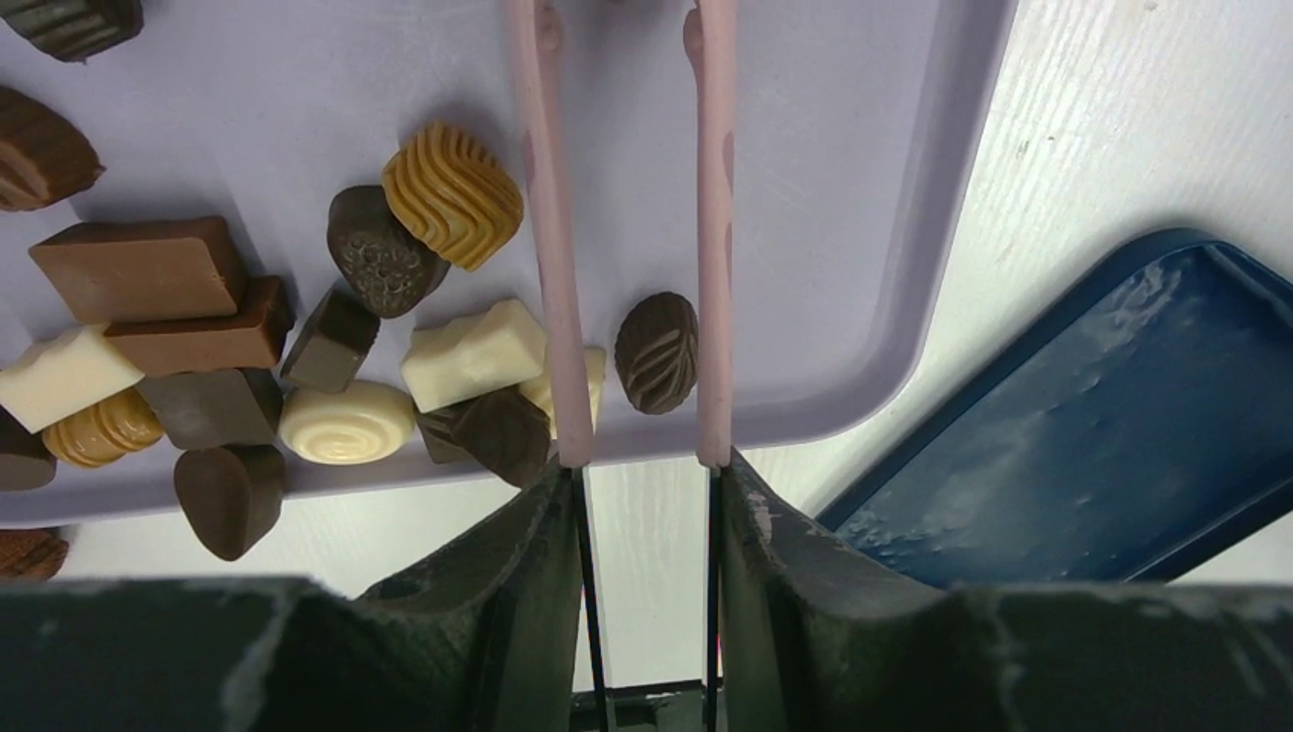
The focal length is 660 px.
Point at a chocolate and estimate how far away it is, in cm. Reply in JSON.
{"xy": [136, 273], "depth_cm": 14.9}
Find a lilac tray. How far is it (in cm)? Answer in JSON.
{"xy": [249, 110], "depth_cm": 14.5}
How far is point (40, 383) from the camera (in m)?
0.160
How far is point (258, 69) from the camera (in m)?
0.140
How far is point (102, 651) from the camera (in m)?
0.032
